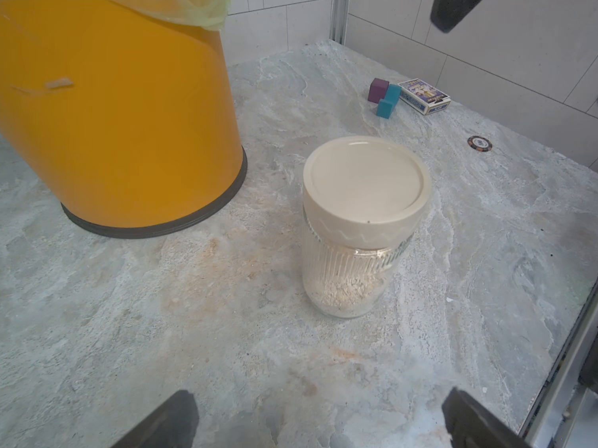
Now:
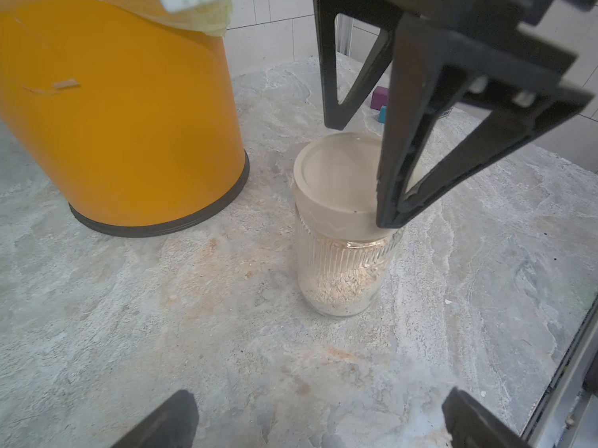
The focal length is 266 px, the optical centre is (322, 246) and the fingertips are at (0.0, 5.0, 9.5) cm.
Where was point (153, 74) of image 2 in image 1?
[151, 72]
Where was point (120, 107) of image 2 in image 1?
[116, 107]
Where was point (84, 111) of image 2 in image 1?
[79, 112]
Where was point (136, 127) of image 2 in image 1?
[133, 128]
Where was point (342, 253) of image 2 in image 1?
[350, 259]
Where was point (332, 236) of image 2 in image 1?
[342, 244]
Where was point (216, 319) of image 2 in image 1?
[220, 321]
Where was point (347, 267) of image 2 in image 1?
[354, 272]
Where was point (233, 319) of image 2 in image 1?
[237, 321]
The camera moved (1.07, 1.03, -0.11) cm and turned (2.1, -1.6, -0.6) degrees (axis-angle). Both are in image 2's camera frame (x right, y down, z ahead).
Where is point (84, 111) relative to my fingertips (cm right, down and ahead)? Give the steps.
In image 1: (79, 112)
Lens distortion: small, but non-square pixels can throw off triangulation
Depth by eye ~ 20.8 cm
Right of the camera ~ -18.6 cm
Down from the camera ~ -10.0 cm
From the fingertips = (right, down, depth) - fingertips = (-18.6, -10.0, 20.8) - (0.0, 5.0, 9.5) = (-18.6, -15.0, 11.3) cm
Is that point where the fingertips would close? no
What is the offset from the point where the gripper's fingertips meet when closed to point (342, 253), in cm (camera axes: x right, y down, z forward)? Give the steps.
In image 1: (350, 259)
Lens distortion: small
With the camera's turn undone = (350, 259) rotated by (-2.1, 1.6, 0.6) degrees = (357, 269)
Parallax in y = 269 - 253 = 16 px
Pixels from centre = 269 - 246 = 23 px
Depth = (focal length * move down - pixels from centre * move ahead) / parallax = (266 * 1.03 - 23 * (-0.11)) / 16 = (273.98 - (-2.53)) / 16 = 276.51 / 16 = 17.3 cm
Right of the camera = (x - centre x) * depth / focal length = (342 - 322) * 17.3 / 266 = 1.3 cm
Down from the camera = (y - centre y) * depth / focal length = (253 - 246) * 17.3 / 266 = 0.5 cm
From the fingertips = (right, down, depth) - fingertips = (1.3, 0.5, 17.3) - (0.0, 5.0, 9.5) = (1.3, -4.5, 7.8) cm
Is that point where the fingertips would close? no
